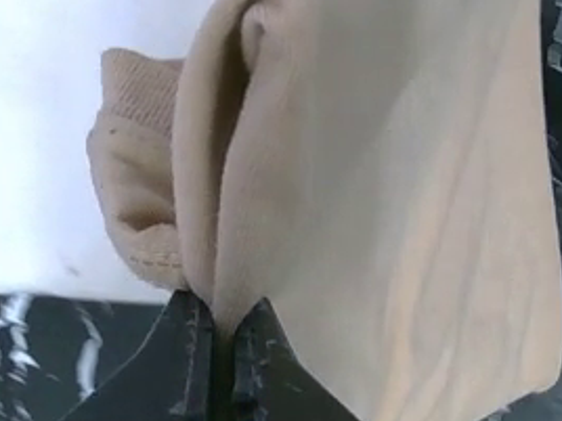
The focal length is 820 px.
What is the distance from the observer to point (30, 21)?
0.387 metres

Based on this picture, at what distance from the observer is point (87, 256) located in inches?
14.98

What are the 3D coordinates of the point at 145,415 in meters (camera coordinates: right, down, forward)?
(-0.015, 0.022, 0.087)

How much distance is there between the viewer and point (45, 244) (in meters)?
0.386

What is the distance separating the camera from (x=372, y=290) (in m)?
0.185

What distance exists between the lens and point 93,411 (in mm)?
88

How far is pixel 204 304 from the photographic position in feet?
0.426

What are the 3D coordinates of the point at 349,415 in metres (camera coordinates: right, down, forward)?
(0.007, 0.022, 0.088)

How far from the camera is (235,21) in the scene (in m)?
0.128

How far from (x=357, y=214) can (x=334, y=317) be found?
22mm

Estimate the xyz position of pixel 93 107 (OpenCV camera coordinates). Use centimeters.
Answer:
(-8.9, -4.8, 38.1)

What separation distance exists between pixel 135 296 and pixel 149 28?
12.6cm

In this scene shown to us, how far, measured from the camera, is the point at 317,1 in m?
0.135

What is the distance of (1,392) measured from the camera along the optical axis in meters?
0.421

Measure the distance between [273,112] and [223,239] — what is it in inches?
0.86
